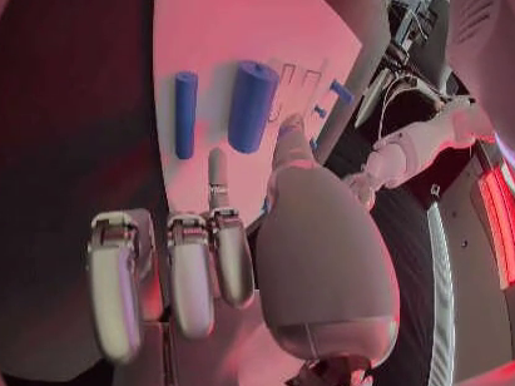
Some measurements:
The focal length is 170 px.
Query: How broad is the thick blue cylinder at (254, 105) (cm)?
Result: 3.2
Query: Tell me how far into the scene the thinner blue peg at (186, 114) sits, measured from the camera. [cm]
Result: 9.8
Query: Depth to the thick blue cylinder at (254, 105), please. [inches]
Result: 4.8
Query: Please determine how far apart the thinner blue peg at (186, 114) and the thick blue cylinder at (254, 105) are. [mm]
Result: 52
